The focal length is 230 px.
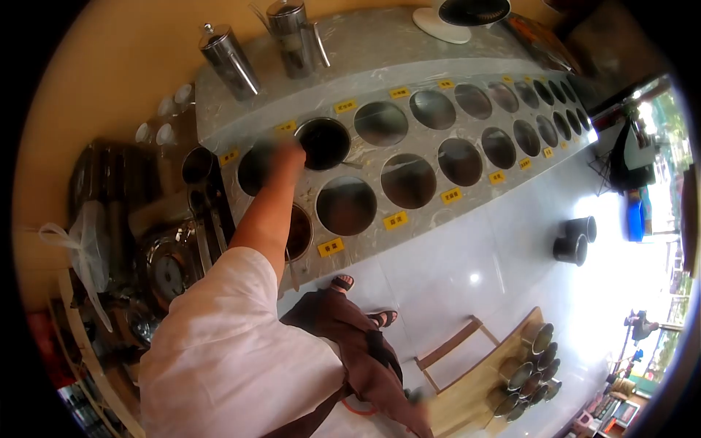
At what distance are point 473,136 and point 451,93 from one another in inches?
6.09

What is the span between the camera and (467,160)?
778mm

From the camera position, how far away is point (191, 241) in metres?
0.404

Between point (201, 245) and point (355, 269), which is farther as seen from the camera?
point (355, 269)

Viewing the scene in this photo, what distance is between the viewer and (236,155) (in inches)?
20.89

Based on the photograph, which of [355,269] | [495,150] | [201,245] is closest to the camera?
[201,245]

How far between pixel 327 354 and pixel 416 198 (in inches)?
24.43

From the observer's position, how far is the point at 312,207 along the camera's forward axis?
53.6 centimetres

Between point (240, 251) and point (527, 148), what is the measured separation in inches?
44.13

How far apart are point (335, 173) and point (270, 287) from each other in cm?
37.9

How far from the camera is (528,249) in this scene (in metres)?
1.389

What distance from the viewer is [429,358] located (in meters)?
1.192

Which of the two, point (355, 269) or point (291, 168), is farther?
point (355, 269)

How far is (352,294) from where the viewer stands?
3.959 ft

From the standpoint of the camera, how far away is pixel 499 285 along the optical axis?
56.84 inches

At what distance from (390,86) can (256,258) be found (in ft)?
1.906

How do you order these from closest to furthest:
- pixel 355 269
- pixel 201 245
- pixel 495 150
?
pixel 201 245, pixel 495 150, pixel 355 269

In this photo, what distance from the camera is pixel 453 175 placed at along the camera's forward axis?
806 millimetres

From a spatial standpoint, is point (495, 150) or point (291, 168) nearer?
point (291, 168)

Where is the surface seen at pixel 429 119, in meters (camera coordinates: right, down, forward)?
(0.292, -0.394, 0.789)

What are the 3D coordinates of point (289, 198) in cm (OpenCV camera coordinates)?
(-11.8, -4.0, 39.3)

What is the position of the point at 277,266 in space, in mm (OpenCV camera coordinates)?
(-108, 64, 297)

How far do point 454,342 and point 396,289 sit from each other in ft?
1.823
